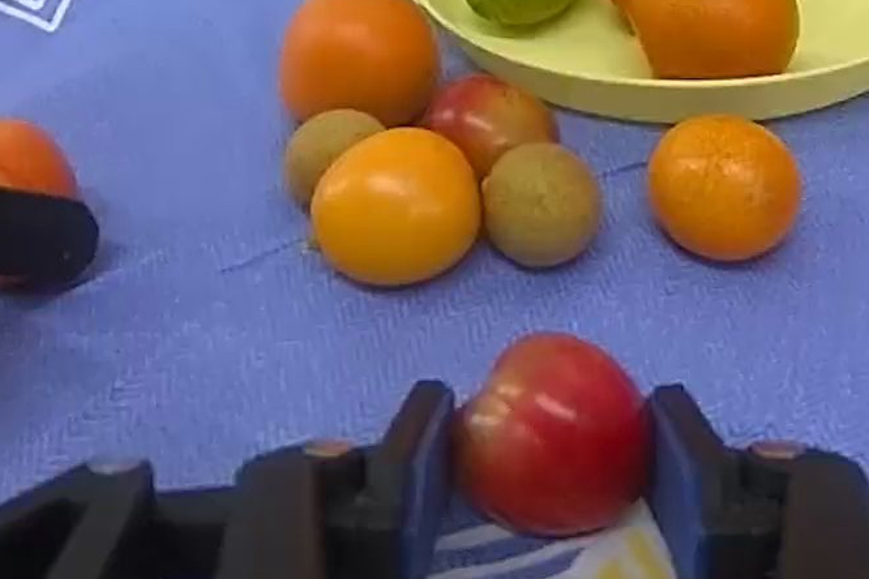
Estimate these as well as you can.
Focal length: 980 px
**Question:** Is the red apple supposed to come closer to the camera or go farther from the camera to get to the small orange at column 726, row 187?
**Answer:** farther

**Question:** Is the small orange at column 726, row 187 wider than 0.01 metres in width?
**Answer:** yes

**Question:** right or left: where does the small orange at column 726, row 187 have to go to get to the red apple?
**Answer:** left

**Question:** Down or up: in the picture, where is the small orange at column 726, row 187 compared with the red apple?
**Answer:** up

